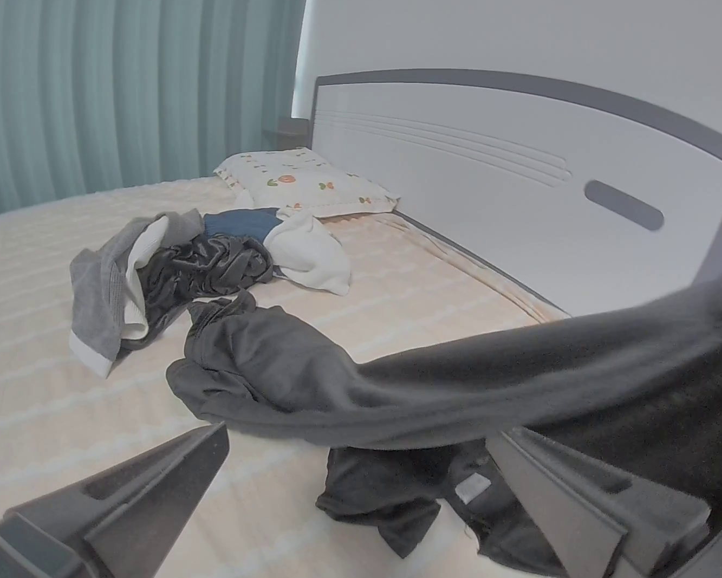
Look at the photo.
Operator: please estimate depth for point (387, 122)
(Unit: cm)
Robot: 80.6 centimeters.
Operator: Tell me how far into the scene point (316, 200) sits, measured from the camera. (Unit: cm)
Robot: The depth is 74.3 centimeters.
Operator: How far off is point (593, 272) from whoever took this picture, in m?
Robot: 0.444 meters, roughly.
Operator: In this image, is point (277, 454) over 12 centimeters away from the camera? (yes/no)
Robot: Yes.
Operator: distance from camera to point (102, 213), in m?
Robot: Close to 0.644 meters.
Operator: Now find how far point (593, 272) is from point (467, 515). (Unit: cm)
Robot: ~48.1 centimeters
